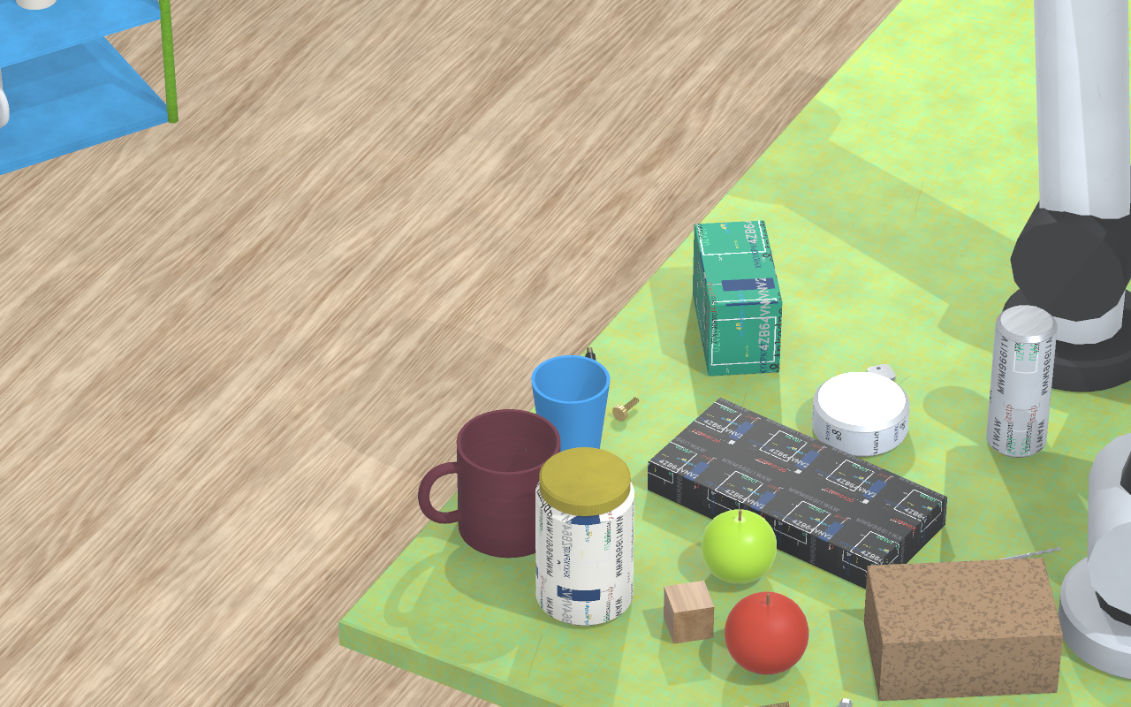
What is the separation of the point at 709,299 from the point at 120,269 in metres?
1.433

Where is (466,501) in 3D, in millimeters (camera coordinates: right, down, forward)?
(-84, 126, 3408)

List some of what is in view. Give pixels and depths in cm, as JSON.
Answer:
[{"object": "bolt", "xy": [622, 410], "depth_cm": 356.1}, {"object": "box", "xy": [797, 491], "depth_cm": 344.0}]

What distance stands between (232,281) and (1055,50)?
1629 millimetres

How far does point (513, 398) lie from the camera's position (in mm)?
4648

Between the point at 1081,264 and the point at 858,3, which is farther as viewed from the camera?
the point at 858,3

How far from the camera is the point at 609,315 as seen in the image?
188.01 inches

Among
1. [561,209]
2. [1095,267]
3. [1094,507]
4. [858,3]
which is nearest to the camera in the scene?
[1094,507]

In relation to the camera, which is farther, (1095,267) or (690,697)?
(1095,267)

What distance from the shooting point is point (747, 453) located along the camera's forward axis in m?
3.481

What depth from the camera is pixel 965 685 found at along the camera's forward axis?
327.4cm

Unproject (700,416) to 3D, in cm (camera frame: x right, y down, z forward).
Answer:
(11.8, 5.5, 352.2)

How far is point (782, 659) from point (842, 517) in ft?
0.620

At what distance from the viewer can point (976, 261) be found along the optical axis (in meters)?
3.761

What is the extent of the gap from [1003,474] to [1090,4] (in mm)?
422

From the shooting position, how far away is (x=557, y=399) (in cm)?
351.3

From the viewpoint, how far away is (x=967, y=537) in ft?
11.296

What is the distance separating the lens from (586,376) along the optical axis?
3.500m
